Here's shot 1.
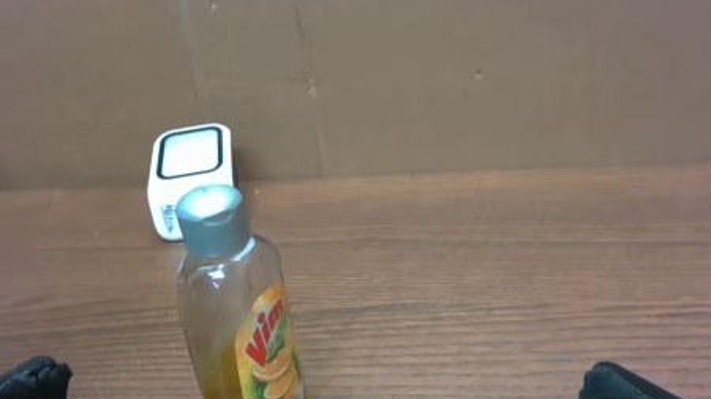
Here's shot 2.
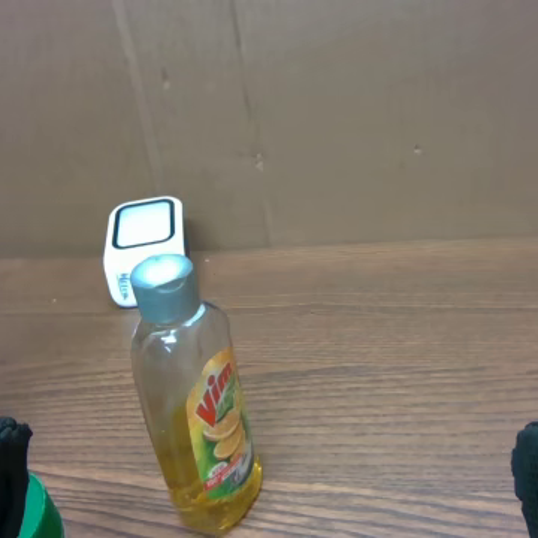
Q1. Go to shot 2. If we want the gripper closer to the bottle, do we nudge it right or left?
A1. left

